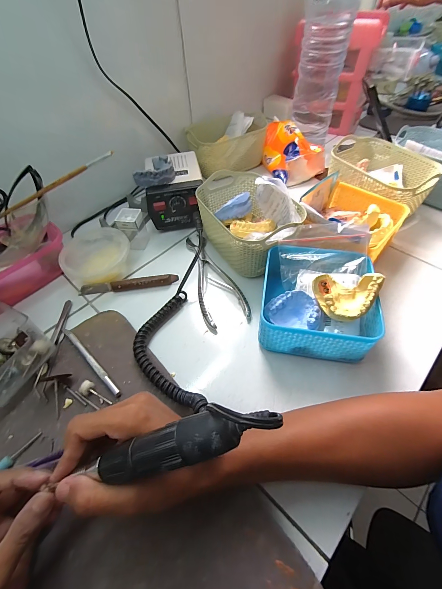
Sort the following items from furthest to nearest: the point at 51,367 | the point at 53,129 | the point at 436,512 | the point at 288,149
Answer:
the point at 288,149 > the point at 53,129 > the point at 51,367 > the point at 436,512

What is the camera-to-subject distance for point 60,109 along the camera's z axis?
0.472 meters

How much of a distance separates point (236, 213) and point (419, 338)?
0.309 m

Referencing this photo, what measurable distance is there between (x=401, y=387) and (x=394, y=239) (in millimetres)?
264

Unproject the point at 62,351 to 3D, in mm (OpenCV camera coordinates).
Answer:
(-208, 75, 351)

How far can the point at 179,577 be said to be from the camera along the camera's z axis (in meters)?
0.219

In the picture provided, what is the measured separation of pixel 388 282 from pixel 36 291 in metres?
0.529

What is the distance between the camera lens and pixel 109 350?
0.347 metres

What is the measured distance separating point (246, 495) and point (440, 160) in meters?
0.559

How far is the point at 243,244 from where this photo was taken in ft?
1.159

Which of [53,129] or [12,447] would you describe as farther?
[53,129]

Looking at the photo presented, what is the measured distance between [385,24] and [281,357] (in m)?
0.778

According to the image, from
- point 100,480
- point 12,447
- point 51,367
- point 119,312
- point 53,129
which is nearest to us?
point 100,480

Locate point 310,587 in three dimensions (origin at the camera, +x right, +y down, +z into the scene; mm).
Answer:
(71, 231, 211)

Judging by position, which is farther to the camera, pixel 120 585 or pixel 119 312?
pixel 119 312

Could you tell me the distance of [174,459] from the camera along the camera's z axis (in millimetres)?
175

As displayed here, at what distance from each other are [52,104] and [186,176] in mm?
263

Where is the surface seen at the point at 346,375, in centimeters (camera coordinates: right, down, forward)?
(14.8, 9.5, 31.4)

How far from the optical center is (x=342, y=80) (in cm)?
61.6

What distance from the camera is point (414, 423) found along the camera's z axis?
0.220 meters

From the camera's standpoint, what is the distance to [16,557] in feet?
0.635

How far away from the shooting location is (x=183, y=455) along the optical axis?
17.1cm

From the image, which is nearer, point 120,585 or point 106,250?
point 120,585
